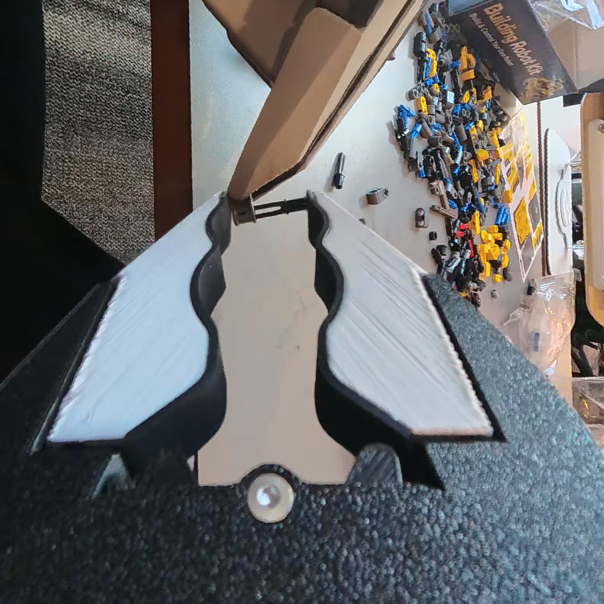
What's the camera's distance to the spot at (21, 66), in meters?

about 0.295 m

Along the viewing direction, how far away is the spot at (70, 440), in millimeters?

about 64 mm

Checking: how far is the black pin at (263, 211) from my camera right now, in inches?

about 5.8 in

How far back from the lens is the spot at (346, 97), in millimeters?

about 137 mm

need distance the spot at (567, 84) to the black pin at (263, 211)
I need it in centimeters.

about 47.5 cm

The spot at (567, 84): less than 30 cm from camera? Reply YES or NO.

NO

